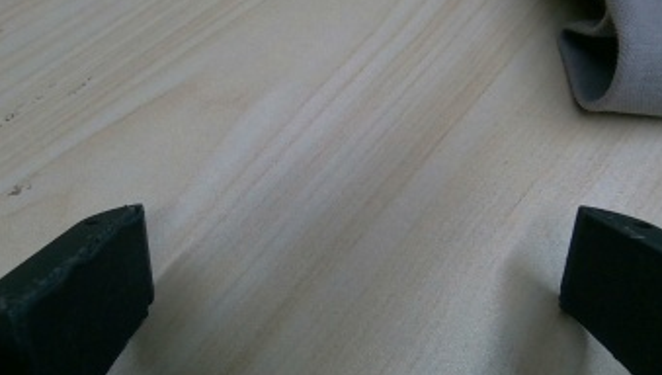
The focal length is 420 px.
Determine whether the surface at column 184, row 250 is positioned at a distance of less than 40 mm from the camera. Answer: No
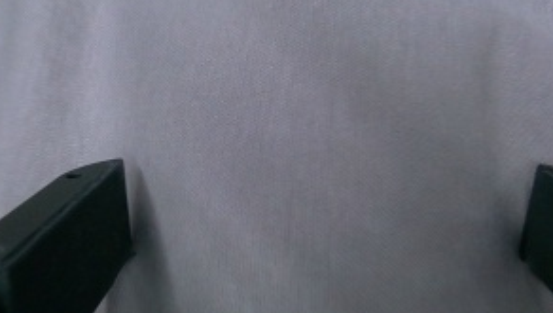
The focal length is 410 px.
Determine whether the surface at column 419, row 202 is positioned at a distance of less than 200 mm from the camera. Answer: Yes
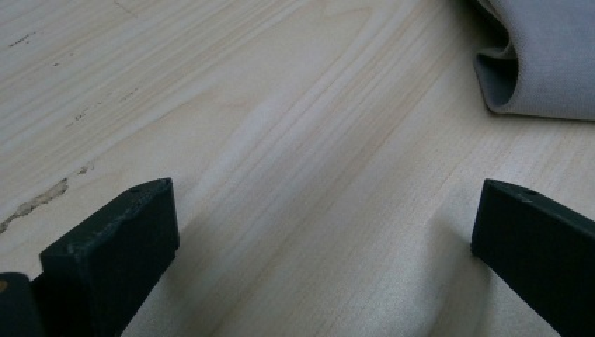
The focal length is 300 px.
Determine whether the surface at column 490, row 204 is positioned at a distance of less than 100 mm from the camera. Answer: Yes
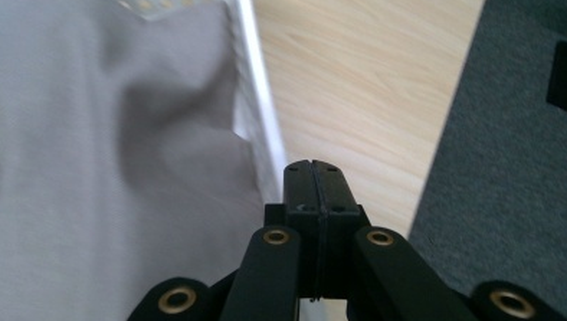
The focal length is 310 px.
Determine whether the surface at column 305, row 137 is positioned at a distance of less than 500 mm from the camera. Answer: Yes
